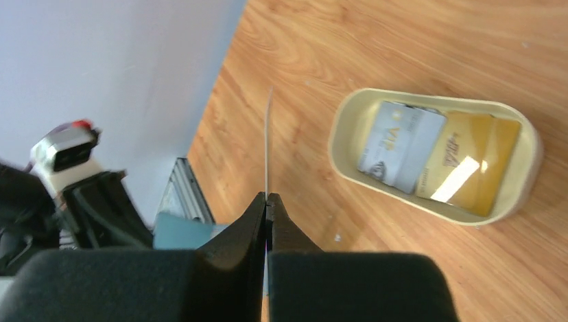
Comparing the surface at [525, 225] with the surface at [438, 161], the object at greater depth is the surface at [438, 161].
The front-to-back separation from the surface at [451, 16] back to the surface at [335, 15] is 12.3cm.
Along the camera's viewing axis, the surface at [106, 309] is 2.9cm out.
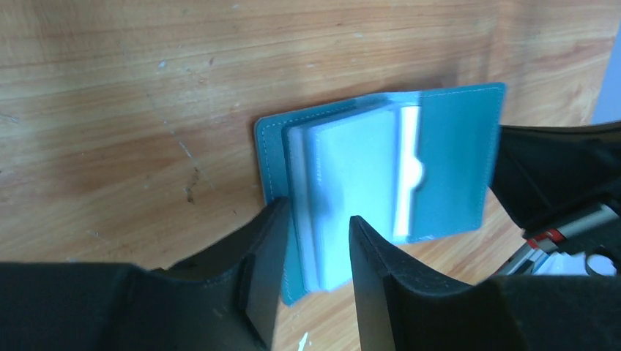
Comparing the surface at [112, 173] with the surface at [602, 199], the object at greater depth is the surface at [602, 199].
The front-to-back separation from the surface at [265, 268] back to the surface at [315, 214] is 4.4cm.
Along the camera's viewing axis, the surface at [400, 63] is 18.3cm out.
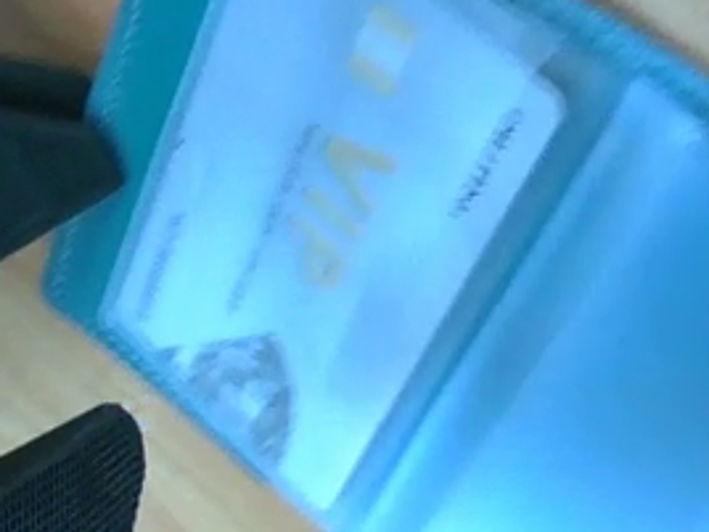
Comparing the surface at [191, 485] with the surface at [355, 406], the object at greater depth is the surface at [191, 485].
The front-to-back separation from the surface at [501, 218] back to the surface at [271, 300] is 2.9cm.
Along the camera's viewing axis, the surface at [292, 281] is 18.4cm out.
